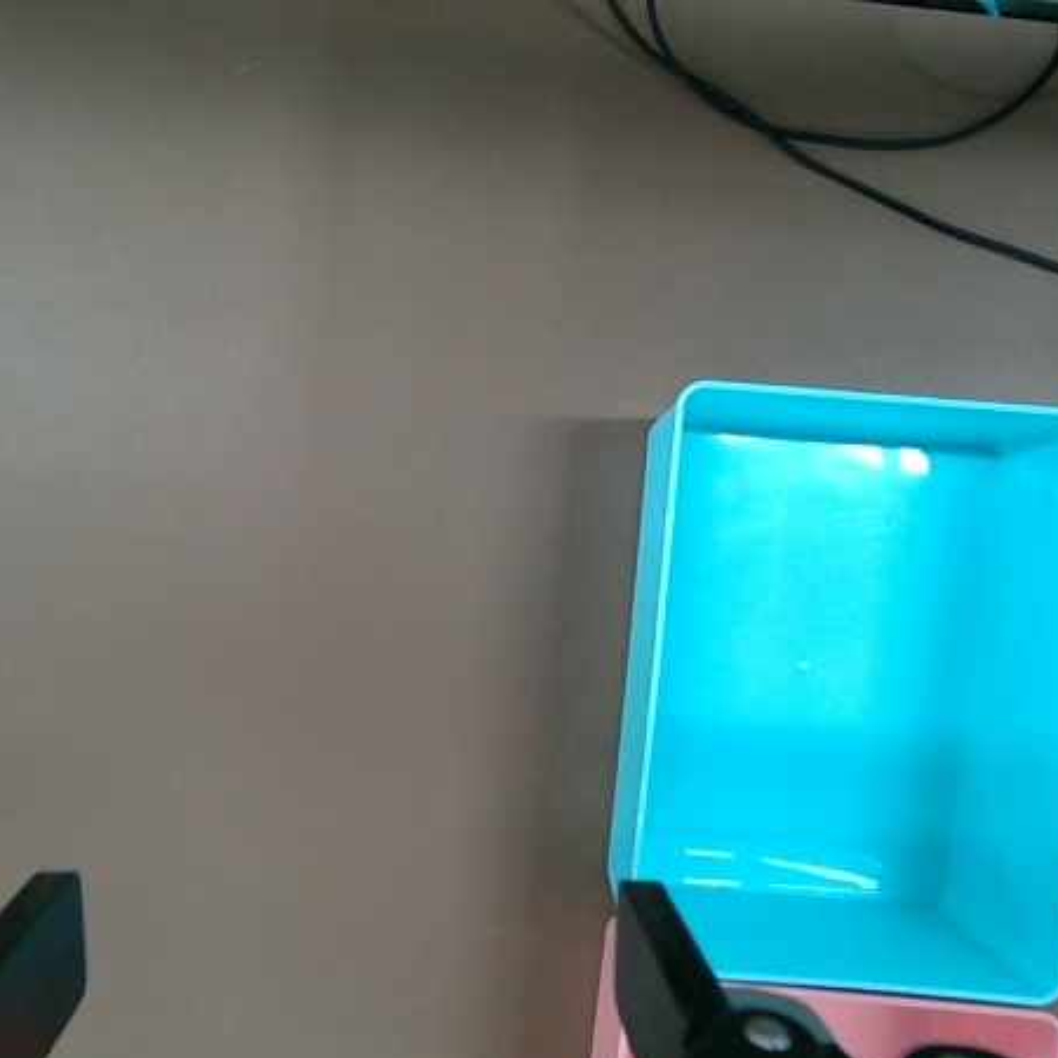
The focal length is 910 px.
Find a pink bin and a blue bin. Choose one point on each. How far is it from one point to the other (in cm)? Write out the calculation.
Pink bin: at (882, 1030), depth ≈ 59.0 cm
Blue bin: at (647, 661), depth ≈ 49.9 cm
Gap in the image plane ≈ 30.9 cm
Depth gap = 59.0 − 49.9 = 9.1 cm
Total distance = √(gap in the image plane² + depth gap²) = √(30.9² + 9.1²) = 32.2 cm
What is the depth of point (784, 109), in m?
0.557
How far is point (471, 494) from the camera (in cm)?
57.6
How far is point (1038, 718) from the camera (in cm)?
51.7
